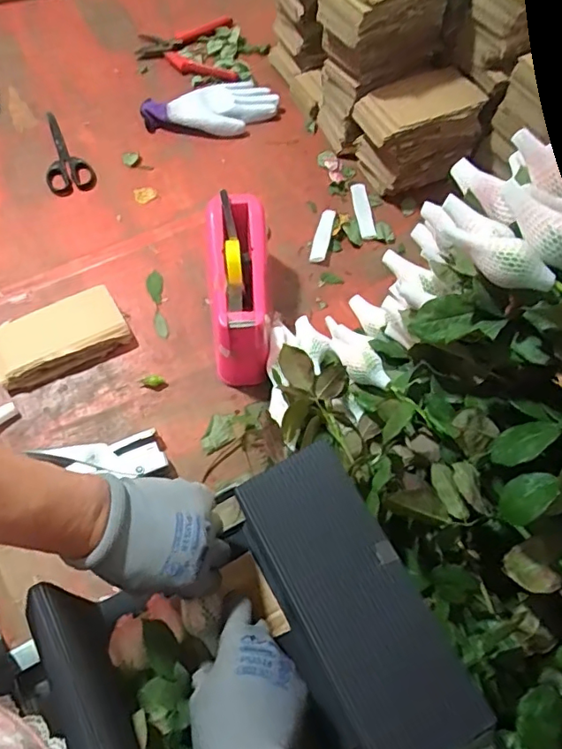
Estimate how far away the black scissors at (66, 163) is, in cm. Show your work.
Edges: (46, 114), (96, 183)
Physical span parallel to the image plane ≈ 12.5 cm
Apparent span = √((96 − 46)² + (183 − 114)²) = 85 px
Focal length ≈ 540 px
Distance from the camera = focal length × physical span / apparent span = 540 × 12.5 / 85 = 79.4 cm
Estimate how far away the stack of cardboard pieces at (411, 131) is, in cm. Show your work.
Edges: (355, 152), (487, 100)
Physical span parallel to the image plane ≈ 19.8 cm
Apparent span = √((487 − 355)² + (152 − 100)²) = 142 px
Distance from the camera = focal length × physical span / apparent span = 540 × 19.8 / 142 = 75.3 cm
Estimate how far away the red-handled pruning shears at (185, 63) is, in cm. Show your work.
Edges: (139, 36), (232, 25)
Physical span parallel to the image plane ≈ 15.6 cm
Apparent span = √((232 − 139)² + (36 − 25)²) = 94 px
Distance from the camera = focal length × physical span / apparent span = 540 × 15.6 / 94 = 89.6 cm
